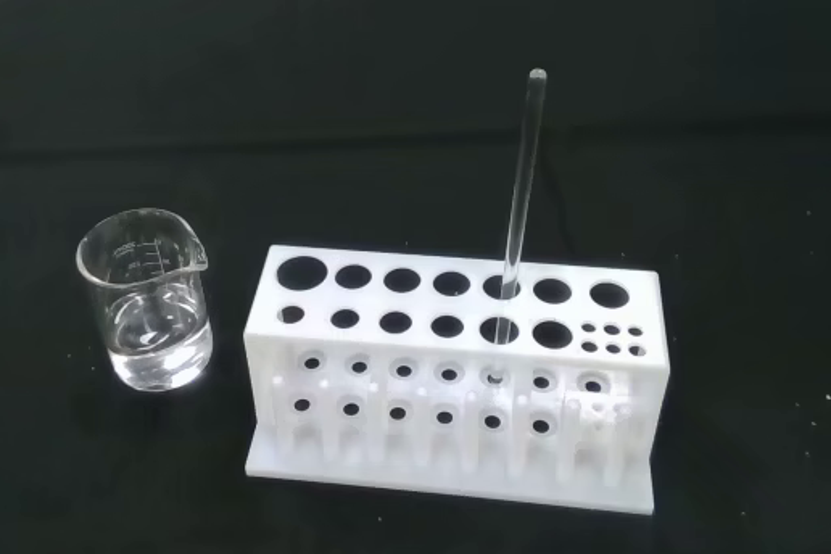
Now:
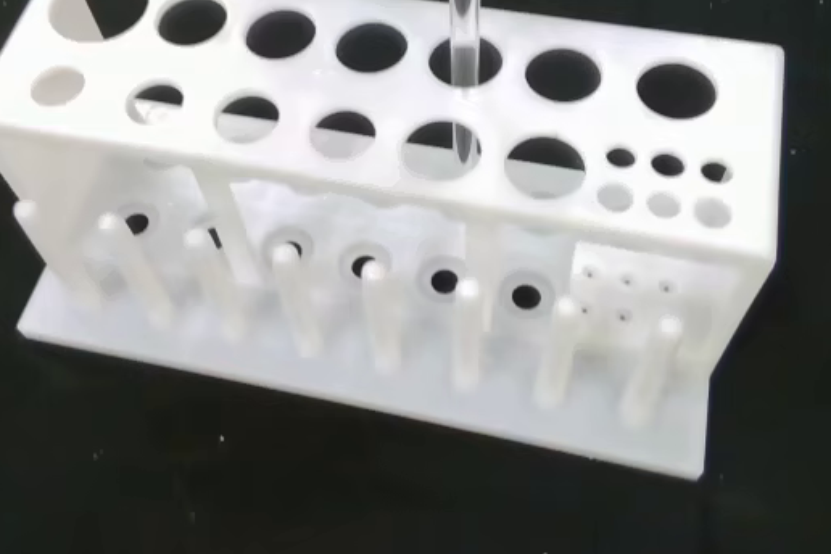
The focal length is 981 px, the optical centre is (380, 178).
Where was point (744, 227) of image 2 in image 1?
[653, 355]
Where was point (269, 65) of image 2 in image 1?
[400, 295]
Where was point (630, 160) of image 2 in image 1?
[593, 328]
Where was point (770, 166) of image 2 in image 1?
[660, 326]
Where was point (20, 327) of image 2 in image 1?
[246, 469]
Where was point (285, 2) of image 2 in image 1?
[401, 264]
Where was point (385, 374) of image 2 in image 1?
[469, 474]
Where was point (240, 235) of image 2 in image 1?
[383, 394]
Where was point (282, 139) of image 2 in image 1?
[416, 330]
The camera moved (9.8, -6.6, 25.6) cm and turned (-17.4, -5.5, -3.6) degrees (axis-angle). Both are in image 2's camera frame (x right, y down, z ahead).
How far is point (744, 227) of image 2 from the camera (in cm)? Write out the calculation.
Same point in image 1: (653, 355)
Lens distortion: small
Corrected for the turn = (653, 355) rotated by (17.4, 5.5, 3.6) degrees = (752, 76)
Parallax in y = 76 - 227 = -151 px
Pixels from centre = 76 - 178 = -102 px
Depth = (focal length · move down - pixels from centre · move ahead) / parallax = (981 · (-6.6) - (-102) · 25.6) / (-151) = (-6474.6 - (-2611.2)) / (-151) = -3863.4 / (-151) = 25.6 cm
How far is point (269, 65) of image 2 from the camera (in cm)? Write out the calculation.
Same point in image 1: (400, 295)
Lens distortion: small
Corrected for the turn = (400, 295) rotated by (17.4, 5.5, 3.6) degrees = (498, -2)
Parallax in x = 498 - 269 = 229 px
Pixels from centre = 498 - 380 = 118 px
Depth = (focal length · move right - pixels from centre · move ahead) / parallax = (981 · 9.8 - 118 · 25.6) / 229 = (9613.8 - 3020.8) / 229 = 6593 / 229 = 28.8 cm
